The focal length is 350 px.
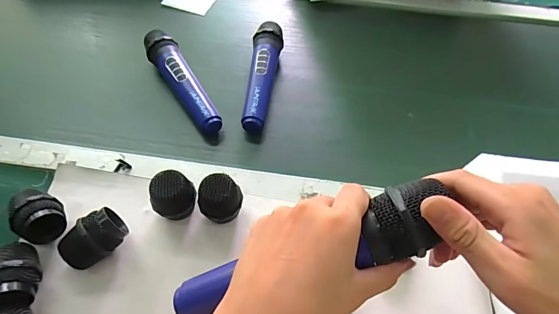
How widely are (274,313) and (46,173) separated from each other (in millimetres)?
391

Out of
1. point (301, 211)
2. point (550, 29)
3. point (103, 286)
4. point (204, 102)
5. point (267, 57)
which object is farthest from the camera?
point (550, 29)

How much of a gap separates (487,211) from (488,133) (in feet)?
1.072

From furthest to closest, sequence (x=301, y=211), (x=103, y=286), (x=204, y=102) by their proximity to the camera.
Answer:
(x=204, y=102) > (x=103, y=286) > (x=301, y=211)

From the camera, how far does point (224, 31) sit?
0.641m

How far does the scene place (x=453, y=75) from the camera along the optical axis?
58.2 cm

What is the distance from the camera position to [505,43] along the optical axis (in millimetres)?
601

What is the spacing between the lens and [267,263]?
0.668 ft

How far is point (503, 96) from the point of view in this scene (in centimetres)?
53.9

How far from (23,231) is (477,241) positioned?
1.334ft

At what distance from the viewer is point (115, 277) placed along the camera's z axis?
370 millimetres

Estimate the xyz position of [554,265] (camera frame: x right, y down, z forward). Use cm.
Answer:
(14.9, 5.9, 19.2)

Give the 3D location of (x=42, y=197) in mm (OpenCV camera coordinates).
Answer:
(-254, 44, 379)

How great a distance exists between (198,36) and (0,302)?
482 mm

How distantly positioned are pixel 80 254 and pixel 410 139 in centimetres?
42.7

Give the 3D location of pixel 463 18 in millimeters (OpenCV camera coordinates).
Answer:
(349, -263, 671)

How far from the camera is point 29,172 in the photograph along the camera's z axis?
443 mm

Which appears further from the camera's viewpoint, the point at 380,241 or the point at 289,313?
the point at 380,241

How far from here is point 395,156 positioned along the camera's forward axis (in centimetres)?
49.0

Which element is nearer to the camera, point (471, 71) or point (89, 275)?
point (89, 275)

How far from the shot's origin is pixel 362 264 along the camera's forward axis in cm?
22.9

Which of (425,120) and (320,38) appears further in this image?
(320,38)

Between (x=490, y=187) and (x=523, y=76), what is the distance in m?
0.452
